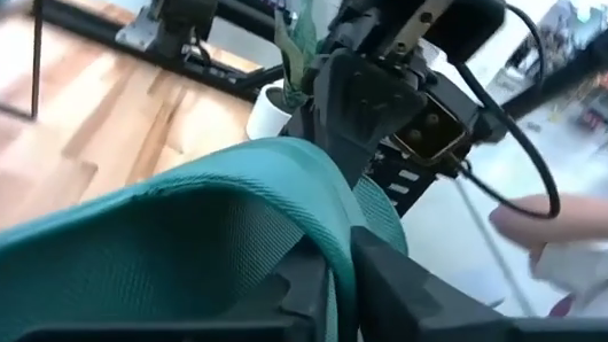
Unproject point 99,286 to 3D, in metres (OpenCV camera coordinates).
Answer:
(-0.065, 0.036, 0.116)

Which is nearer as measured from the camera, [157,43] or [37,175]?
[37,175]

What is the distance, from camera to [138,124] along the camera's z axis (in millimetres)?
513

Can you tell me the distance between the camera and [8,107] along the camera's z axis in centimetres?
43.0

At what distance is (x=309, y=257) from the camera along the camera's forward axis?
0.267ft

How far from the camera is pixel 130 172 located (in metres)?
0.44

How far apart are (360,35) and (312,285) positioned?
163 mm

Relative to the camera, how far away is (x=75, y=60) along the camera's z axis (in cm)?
55.5

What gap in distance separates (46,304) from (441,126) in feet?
0.76

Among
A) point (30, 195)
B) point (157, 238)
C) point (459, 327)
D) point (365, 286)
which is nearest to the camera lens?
point (459, 327)

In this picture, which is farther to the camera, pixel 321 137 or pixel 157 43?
pixel 157 43

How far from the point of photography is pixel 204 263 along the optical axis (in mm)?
133

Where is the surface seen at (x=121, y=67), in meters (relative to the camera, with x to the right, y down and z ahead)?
(-0.293, -0.166, 0.595)

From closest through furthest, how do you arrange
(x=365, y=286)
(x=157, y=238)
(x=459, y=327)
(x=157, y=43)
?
1. (x=459, y=327)
2. (x=365, y=286)
3. (x=157, y=238)
4. (x=157, y=43)

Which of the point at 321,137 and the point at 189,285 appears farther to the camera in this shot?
the point at 321,137

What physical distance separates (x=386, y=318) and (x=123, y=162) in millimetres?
450

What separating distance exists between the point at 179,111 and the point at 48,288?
500mm

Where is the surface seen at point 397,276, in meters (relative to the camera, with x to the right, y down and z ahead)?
(0.018, 0.021, 0.072)

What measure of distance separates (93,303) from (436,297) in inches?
4.11

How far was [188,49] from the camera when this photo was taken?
660 mm

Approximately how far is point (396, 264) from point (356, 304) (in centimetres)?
1.4

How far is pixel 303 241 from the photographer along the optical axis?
92 millimetres

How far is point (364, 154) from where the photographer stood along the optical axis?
195 mm
